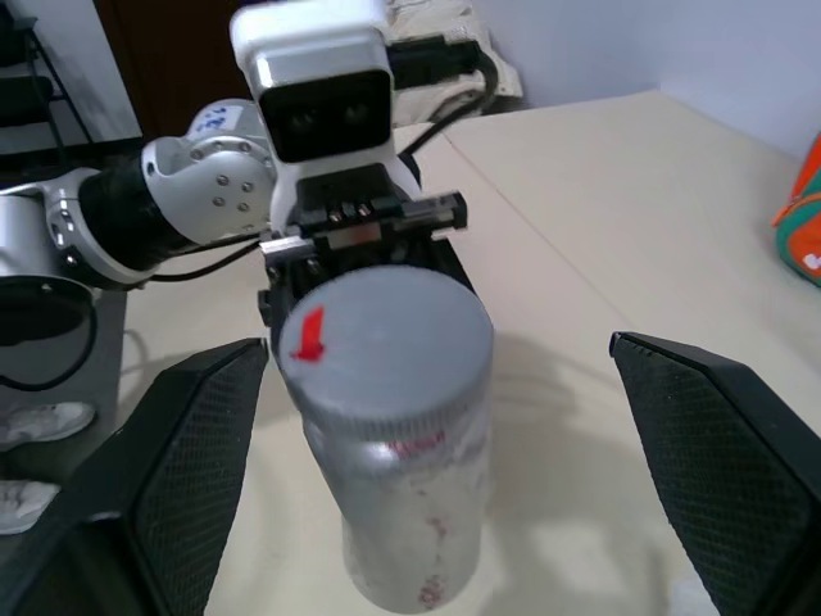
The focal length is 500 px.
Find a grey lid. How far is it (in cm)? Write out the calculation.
Location: (403, 366)
Opposite edges: (280, 352), (491, 352)
Size in pixels = 491 - 280 = 211 px
Physical size ≈ 4.2 cm
Distance from the camera = focal length * physical size / size in pixels = 500 * 4.2 / 211 = 10.0 cm
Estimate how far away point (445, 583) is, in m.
0.136
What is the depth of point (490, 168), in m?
0.609
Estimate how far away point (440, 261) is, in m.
0.173
